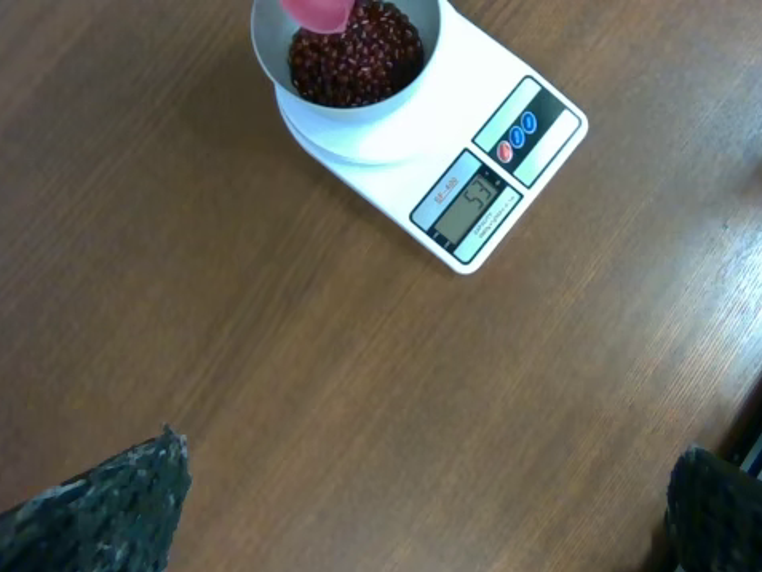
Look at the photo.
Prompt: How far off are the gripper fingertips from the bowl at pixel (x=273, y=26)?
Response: Close to 0.340 m.

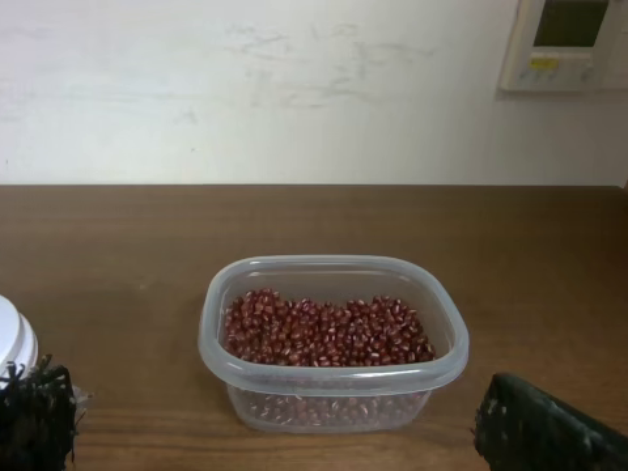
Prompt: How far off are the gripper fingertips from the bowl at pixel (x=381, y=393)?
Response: Close to 0.150 m.

